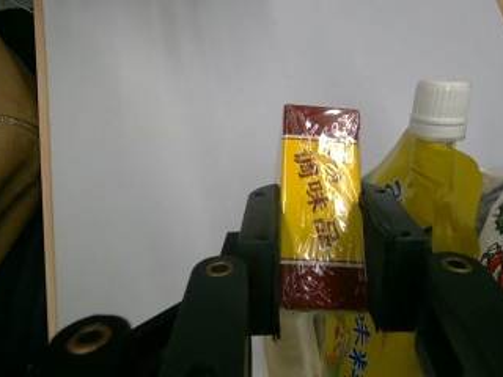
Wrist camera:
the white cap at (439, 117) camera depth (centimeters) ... 12.4
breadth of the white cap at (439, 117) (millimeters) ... 19
